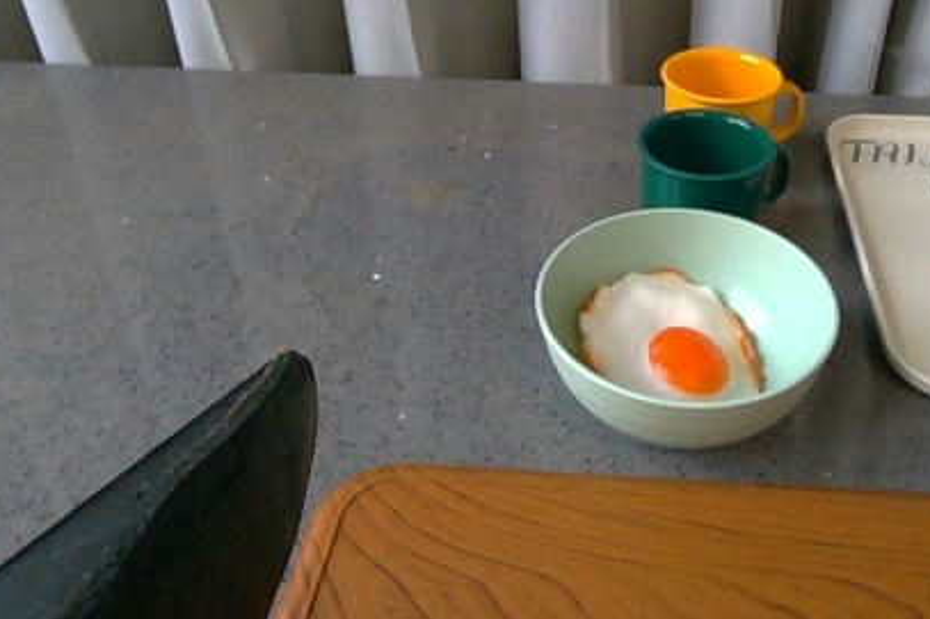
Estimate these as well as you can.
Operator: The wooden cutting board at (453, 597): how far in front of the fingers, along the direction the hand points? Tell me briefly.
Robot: 13.0 centimetres ahead.
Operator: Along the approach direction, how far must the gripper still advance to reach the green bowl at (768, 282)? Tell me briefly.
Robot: Approximately 28.1 centimetres.
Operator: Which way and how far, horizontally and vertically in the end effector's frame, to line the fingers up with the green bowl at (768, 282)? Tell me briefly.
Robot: Go 7.6 centimetres right and 18.7 centimetres down.
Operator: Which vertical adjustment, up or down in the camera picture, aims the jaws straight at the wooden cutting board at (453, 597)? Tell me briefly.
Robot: Down, in the image.
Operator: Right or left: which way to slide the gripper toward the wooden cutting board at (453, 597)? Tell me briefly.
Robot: Looks like left.
